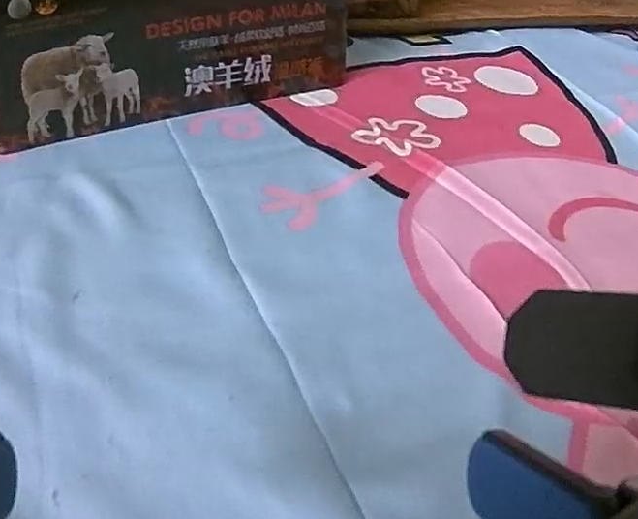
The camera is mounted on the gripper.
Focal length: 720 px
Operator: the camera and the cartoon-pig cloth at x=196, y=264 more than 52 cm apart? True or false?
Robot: False.
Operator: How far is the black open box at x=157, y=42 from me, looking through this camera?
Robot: The depth is 31.9 cm.
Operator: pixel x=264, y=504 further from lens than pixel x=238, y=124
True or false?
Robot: False.
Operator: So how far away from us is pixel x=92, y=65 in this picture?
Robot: The depth is 30.8 cm.
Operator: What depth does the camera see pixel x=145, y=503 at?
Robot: It's 18.7 cm away.
